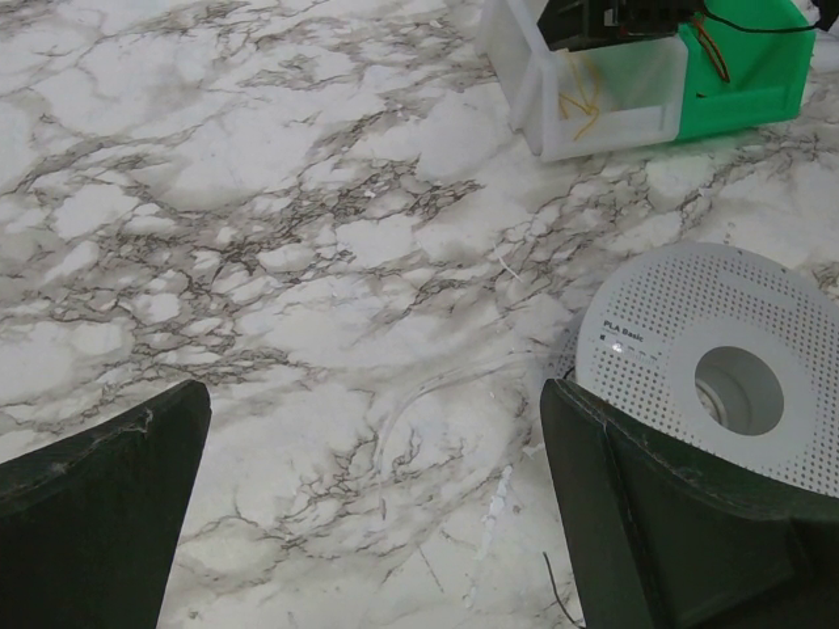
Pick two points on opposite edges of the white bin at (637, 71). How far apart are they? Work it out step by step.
Real size ≈ 14.8 cm
Edges: (497, 75), (682, 95)
Apparent size = sqrt((682 - 497)^2 + (95 - 75)^2) = 186 px
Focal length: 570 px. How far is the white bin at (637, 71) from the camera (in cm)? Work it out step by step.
Distance = focal length * real size / apparent size = 570 * 14.8 / 186 = 45.4 cm
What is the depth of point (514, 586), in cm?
33.6
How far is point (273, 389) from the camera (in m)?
0.369
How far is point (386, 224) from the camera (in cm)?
42.9
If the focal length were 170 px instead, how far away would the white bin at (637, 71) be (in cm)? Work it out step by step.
Distance = focal length * real size / apparent size = 170 * 14.8 / 186 = 13.5 cm
